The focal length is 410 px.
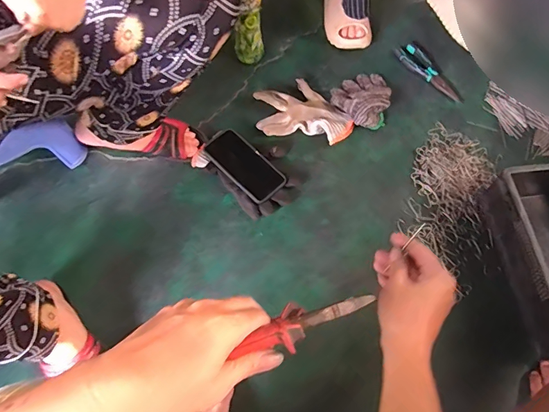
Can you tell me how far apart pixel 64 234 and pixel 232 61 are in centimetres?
53.2

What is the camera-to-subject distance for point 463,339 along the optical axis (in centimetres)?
72.2

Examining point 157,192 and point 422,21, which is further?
point 422,21

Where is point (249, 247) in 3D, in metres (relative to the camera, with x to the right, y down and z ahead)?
(-0.045, 0.081, 0.792)

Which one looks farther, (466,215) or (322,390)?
(466,215)

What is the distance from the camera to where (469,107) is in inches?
36.58

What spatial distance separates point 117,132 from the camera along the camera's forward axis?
2.547 feet

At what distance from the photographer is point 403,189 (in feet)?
2.83

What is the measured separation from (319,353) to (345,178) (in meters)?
0.35

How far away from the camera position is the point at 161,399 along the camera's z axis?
25.4 cm

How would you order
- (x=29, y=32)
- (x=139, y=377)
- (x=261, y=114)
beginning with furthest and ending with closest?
(x=261, y=114), (x=29, y=32), (x=139, y=377)

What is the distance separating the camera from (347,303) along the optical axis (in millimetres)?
299

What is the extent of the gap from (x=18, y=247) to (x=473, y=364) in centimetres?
86.2

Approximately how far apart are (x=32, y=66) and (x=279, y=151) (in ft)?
1.47

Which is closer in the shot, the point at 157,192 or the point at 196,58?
the point at 196,58

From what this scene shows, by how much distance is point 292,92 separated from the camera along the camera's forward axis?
3.032ft

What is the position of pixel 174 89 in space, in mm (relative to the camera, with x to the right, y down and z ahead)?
(-171, -201, 725)

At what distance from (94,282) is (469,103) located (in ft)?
2.91

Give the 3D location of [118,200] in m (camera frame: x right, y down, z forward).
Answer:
(-0.301, -0.010, 0.820)

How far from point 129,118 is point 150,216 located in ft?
0.61

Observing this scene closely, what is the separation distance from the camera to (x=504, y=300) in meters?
0.72

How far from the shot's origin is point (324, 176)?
84.8 centimetres

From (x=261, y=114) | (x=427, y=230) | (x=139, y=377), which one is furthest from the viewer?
(x=261, y=114)
